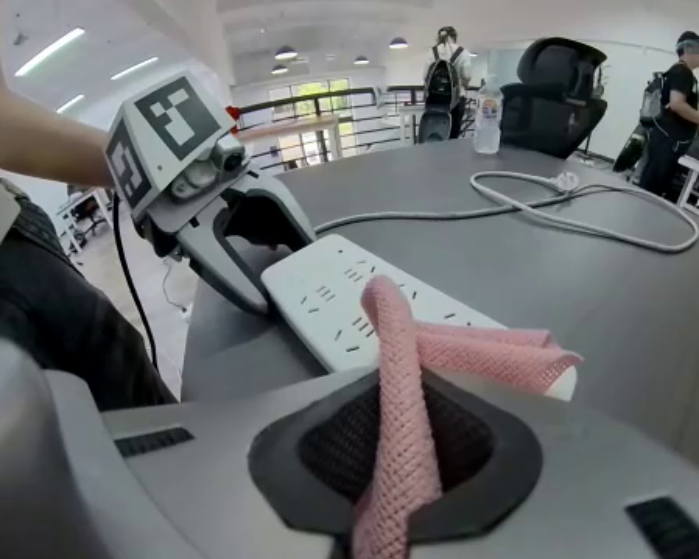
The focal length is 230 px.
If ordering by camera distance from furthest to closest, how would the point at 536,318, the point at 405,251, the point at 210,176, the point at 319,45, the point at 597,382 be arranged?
the point at 319,45 > the point at 405,251 > the point at 210,176 > the point at 536,318 > the point at 597,382

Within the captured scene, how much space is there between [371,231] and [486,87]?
513 millimetres

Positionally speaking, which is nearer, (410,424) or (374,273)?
(410,424)

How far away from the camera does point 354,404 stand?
0.255 ft

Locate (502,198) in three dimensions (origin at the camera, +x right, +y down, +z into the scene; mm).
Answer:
(216, -114, 274)

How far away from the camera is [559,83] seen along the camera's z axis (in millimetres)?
367

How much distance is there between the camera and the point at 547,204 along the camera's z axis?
0.852 feet

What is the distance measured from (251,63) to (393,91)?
3.428m

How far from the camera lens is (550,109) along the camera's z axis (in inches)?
17.32

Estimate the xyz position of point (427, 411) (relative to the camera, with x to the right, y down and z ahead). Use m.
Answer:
(0.027, 0.052, 0.082)

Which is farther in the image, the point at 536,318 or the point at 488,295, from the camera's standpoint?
the point at 488,295

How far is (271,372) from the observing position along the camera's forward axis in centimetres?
16.7

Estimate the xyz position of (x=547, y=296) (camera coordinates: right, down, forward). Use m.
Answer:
(0.166, 0.020, 0.157)

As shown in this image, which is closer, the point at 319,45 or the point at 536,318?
the point at 536,318

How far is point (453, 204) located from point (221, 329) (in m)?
0.318

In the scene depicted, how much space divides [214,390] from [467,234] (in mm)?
283

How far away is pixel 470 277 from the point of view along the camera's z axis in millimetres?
194

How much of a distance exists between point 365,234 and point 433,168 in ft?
0.901

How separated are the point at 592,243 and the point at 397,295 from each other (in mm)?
272

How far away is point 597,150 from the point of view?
2524mm

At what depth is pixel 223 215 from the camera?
189 mm

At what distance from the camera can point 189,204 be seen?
0.167 meters

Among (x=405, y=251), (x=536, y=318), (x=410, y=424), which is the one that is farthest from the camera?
(x=405, y=251)
